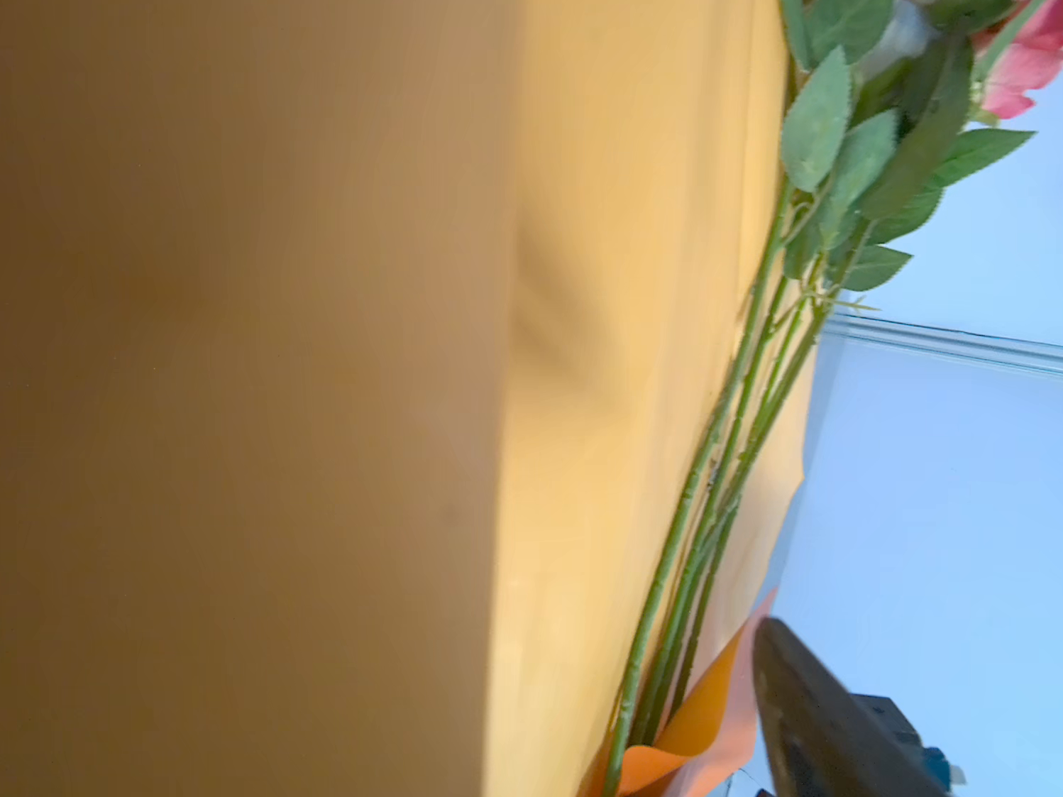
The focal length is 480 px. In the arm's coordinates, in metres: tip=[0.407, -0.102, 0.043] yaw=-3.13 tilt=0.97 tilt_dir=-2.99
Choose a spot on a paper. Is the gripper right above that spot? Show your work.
Paper: at (323, 328)
Going straight down, the gripper lands at: (457, 589)
Error right in the image ≈ -0.021 m
Error up in the image ≈ 0.062 m
Image right, in the arm's axes = (cos(yaw), sin(yaw)) = (cos(-3.13), sin(-3.13)) = (-1.000, -0.012)
Image up, in the arm's axes = (-sin(yaw), cos(yaw)) = (0.012, -1.000)
Move = error right · image right + error up · image up = -0.021 · (-1.000, -0.012) + 0.062 · (0.012, -1.000) = (0.022, -0.062) m
Goal = tip + move = (0.407, -0.102) + (0.022, -0.062) = (0.429, -0.164) m
Length of the move = √(0.022² + (-0.062)²) = 0.066 m
Lined up (within 0.02 m)? 0.066 ≥ 0.02, so no
